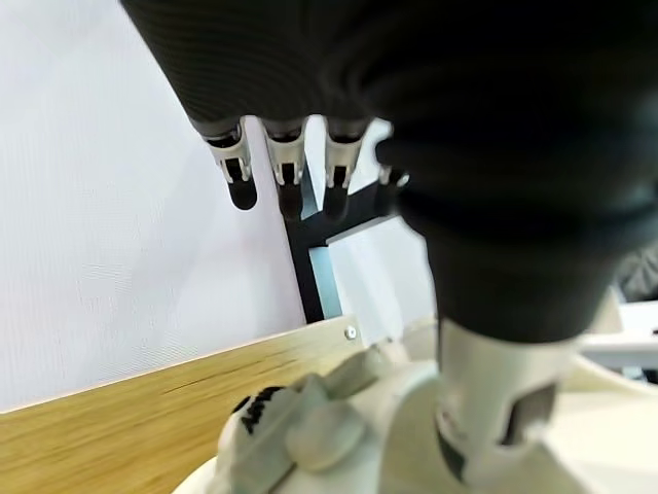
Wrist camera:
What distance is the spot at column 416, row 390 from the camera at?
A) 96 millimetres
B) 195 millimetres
A)
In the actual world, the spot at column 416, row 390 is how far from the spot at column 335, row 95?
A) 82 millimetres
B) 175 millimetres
A)
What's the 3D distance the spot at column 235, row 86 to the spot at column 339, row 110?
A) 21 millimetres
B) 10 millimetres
A)
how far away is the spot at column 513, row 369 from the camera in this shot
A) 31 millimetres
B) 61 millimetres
B)
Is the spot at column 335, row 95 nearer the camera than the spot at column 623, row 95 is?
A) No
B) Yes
A)
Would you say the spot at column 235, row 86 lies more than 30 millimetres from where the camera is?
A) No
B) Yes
B)
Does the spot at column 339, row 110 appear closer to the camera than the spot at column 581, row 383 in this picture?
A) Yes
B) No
A)
